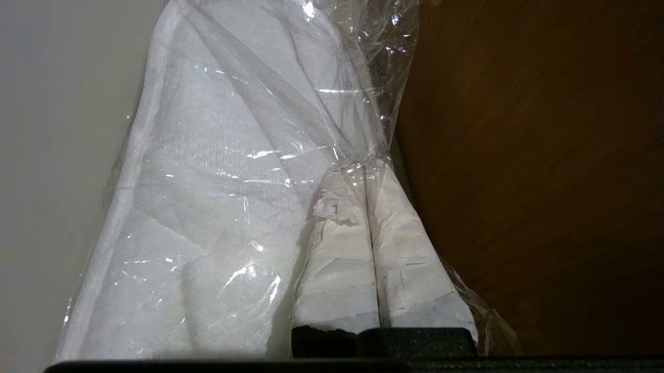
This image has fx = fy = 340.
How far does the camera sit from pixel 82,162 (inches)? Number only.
5.7
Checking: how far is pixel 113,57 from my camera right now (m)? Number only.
0.177
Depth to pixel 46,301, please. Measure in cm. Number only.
11.8
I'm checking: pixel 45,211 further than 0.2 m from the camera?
No.
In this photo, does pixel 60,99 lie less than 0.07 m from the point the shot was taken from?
No.
